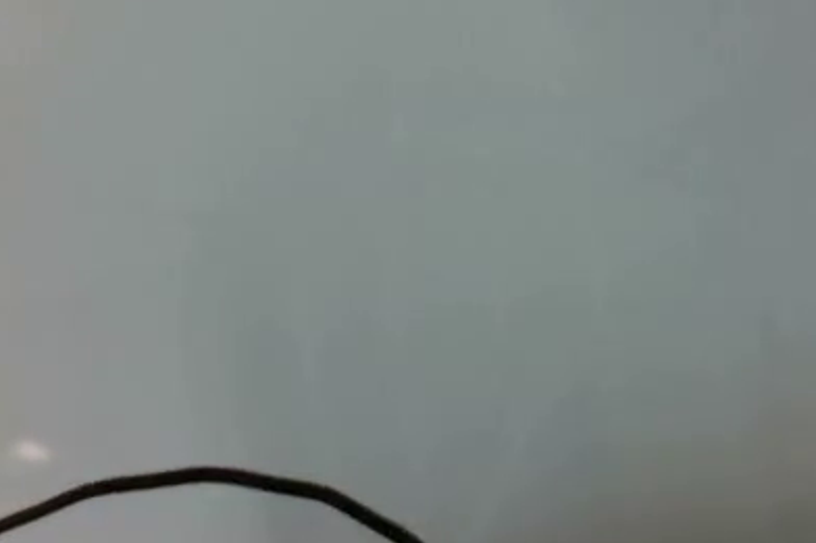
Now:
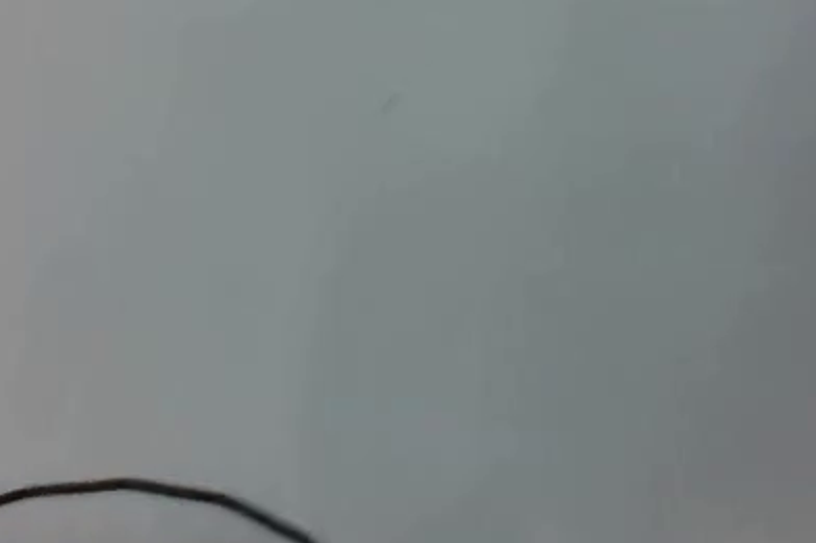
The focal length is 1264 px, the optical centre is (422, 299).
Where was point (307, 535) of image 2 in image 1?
[332, 489]
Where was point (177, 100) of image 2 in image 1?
[29, 14]
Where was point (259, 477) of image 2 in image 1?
[255, 436]
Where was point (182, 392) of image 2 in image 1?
[137, 361]
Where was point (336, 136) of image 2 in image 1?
out of view
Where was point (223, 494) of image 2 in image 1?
[220, 469]
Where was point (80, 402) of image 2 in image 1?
[28, 411]
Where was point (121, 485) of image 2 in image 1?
[102, 494]
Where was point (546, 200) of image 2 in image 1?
out of view
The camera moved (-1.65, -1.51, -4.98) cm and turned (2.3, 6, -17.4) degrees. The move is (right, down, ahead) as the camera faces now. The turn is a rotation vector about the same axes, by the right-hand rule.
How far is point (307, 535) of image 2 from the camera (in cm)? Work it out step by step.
Match in image 1: (332, 489)
Lens distortion: small
Corrected for the turn = (332, 489) rotated by (-2.3, -6, 17.4) degrees = (136, 487)
Disparity in x = 136 - 307 = -171 px
Pixels from centre = 136 - 422 = -286 px
Depth = (focal length * move right - pixels from centre * move ahead) / disparity = (1264 * (-1.65) - (-286) * (-4.98)) / (-171) = (-2085.6 - 1424.28) / (-171) = -3509.88 / (-171) = 20.5 cm
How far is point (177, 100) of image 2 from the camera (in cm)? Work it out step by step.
Match in image 1: (29, 14)
Lens distortion: small
Corrected for the turn = (29, 14) rotated by (-2.3, -6, 17.4) degrees = (-15, -70)
Disparity in x = -15 - 177 = -192 px
Pixels from centre = -15 - 422 = -437 px
Depth = (focal length * move right - pixels from centre * move ahead) / disparity = (1264 * (-1.65) - (-437) * (-4.98)) / (-192) = (-2085.6 - 2176.26) / (-192) = -4261.86 / (-192) = 22.2 cm
